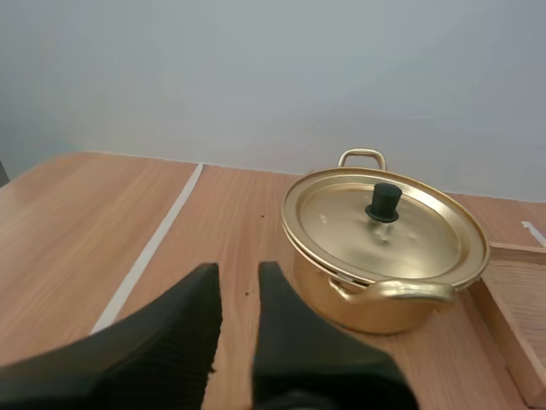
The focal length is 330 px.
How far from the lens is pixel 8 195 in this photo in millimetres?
389

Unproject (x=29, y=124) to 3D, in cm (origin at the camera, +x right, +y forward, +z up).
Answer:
(-37.5, 49.4, 12.0)

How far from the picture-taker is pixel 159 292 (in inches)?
11.32

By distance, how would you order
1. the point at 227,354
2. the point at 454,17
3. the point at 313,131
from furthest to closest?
the point at 313,131
the point at 454,17
the point at 227,354

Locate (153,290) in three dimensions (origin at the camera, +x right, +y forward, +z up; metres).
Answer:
(-0.110, 0.289, -0.076)

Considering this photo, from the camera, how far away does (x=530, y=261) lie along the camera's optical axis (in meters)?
0.351

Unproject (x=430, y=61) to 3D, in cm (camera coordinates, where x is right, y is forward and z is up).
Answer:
(18.3, 39.9, 17.3)

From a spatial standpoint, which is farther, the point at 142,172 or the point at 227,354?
the point at 142,172

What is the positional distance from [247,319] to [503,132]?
410 mm

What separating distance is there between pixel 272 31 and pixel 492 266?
361mm

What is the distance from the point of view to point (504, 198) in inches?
19.25

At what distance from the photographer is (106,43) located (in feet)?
1.383

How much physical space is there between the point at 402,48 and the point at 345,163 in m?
0.164

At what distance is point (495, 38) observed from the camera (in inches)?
14.92

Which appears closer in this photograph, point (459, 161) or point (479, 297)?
point (479, 297)

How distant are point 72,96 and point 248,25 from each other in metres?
0.273

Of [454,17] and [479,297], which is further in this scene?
[454,17]

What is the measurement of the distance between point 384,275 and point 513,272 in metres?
0.203

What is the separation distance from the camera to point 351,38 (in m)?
0.393

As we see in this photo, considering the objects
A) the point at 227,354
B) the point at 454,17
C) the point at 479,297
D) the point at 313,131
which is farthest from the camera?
the point at 313,131

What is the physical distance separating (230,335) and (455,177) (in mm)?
393

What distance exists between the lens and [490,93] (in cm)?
41.1

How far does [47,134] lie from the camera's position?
0.501m
